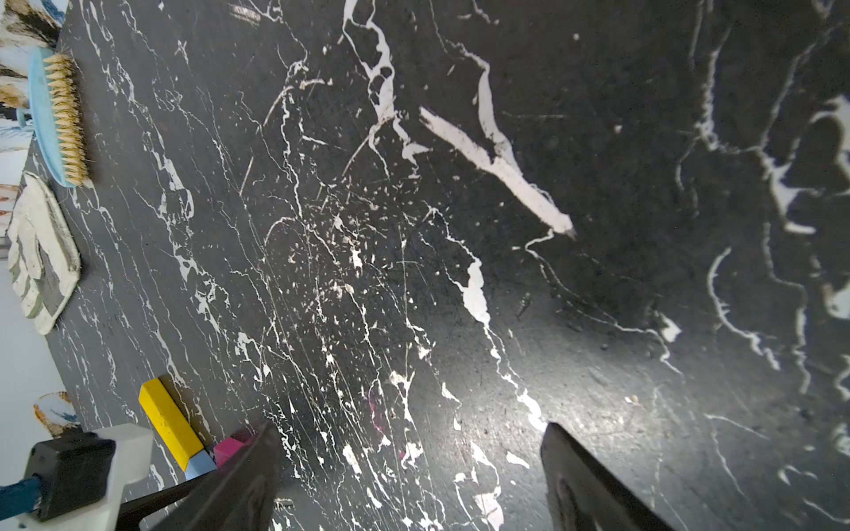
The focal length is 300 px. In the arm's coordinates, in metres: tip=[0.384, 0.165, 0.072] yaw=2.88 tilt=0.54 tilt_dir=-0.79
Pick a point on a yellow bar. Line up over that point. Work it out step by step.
Yellow bar: pixel (178, 436)
Going straight down, the gripper lands at: (470, 356)
Offset right in the picture: about -0.280 m
Offset up in the picture: about -0.140 m
Picture right, in the arm's axes = (cos(yaw), sin(yaw)) = (cos(2.88), sin(2.88)) = (-0.966, 0.259)
Picture up, in the arm's axes = (-sin(yaw), cos(yaw)) = (-0.259, -0.966)
Move = offset right * picture right + offset up * picture up = -0.280 * (-0.966, 0.259) + (-0.140) * (-0.259, -0.966) = (0.307, 0.063) m
New position = tip + move = (0.384, 0.165) + (0.307, 0.063) = (0.691, 0.228) m
Length of the move = sqrt(0.307^2 + 0.063^2) = 0.313 m
Already lined up (within 0.02 m)? 0.313 >= 0.02, so no
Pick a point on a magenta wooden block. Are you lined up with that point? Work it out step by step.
Magenta wooden block: pixel (228, 443)
Going straight down, the gripper lands at: (470, 356)
Offset right in the picture: about -0.202 m
Offset up in the picture: about -0.120 m
Picture right, in the arm's axes = (cos(yaw), sin(yaw)) = (cos(2.88), sin(2.88)) = (-0.966, 0.259)
Picture up, in the arm's axes = (-sin(yaw), cos(yaw)) = (-0.259, -0.966)
Move = offset right * picture right + offset up * picture up = -0.202 * (-0.966, 0.259) + (-0.120) * (-0.259, -0.966) = (0.226, 0.064) m
New position = tip + move = (0.384, 0.165) + (0.226, 0.064) = (0.610, 0.229) m
Length of the move = sqrt(0.226^2 + 0.064^2) = 0.235 m
Lined up (within 0.02 m)? 0.235 >= 0.02, so no
